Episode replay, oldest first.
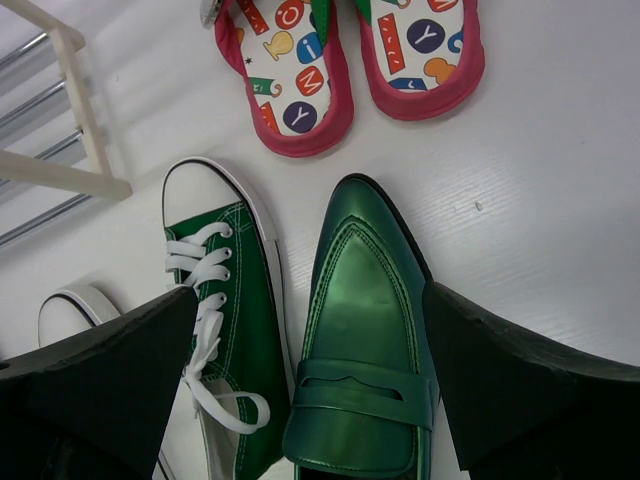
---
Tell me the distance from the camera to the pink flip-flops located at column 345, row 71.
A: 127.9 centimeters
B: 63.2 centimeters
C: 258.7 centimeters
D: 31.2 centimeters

D

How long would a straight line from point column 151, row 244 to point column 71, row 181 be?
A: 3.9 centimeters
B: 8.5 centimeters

B

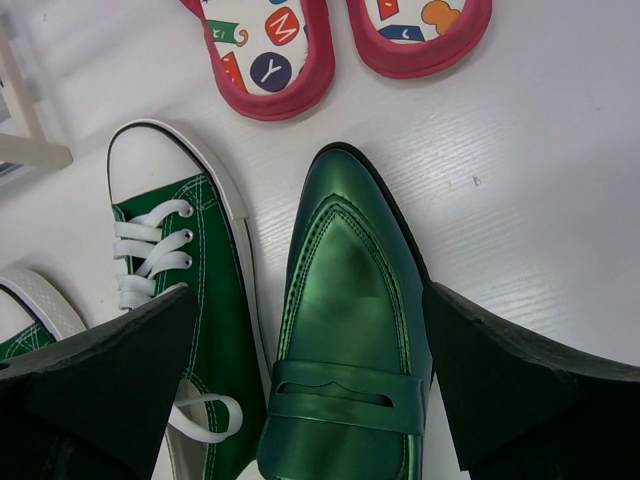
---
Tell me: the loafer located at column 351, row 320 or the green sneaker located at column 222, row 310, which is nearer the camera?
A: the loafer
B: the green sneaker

A

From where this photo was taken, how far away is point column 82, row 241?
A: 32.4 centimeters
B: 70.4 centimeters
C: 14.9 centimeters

A

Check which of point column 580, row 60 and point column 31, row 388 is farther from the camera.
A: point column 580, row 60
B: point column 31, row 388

A

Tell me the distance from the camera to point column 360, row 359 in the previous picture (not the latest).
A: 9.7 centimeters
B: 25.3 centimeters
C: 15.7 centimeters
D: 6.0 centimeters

B

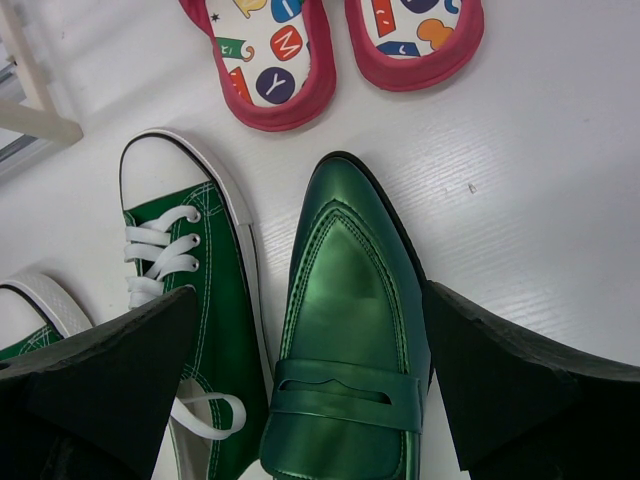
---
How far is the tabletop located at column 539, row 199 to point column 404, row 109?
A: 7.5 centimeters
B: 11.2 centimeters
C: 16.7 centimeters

B

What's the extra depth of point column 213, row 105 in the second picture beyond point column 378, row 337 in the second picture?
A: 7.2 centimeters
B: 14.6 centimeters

A

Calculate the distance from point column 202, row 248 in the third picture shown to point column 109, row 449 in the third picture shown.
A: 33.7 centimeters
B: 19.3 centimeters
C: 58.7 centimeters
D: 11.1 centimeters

B

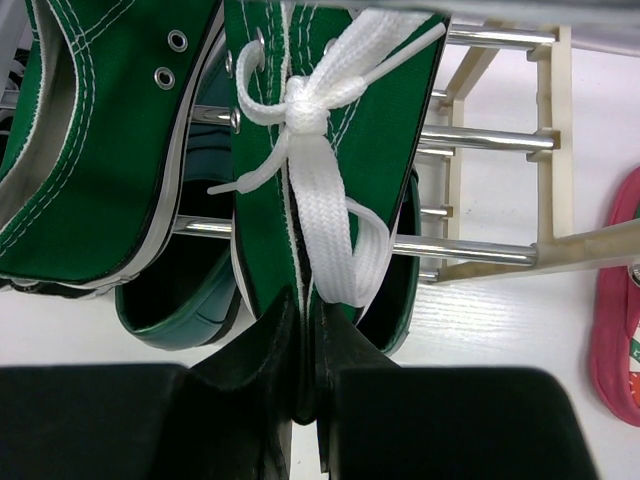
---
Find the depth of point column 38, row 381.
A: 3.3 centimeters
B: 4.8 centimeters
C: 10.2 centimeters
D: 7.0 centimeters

A

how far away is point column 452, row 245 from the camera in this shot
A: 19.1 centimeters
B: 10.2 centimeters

A

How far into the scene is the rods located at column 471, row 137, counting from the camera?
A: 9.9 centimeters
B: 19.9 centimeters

B

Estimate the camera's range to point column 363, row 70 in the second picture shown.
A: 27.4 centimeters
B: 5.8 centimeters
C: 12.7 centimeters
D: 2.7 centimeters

A

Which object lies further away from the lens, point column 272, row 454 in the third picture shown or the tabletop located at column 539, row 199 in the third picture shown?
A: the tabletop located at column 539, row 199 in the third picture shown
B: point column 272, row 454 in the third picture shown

A

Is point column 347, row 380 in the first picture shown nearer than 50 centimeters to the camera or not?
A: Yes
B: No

A

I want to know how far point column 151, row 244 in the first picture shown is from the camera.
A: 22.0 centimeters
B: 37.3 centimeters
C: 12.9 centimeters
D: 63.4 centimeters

B

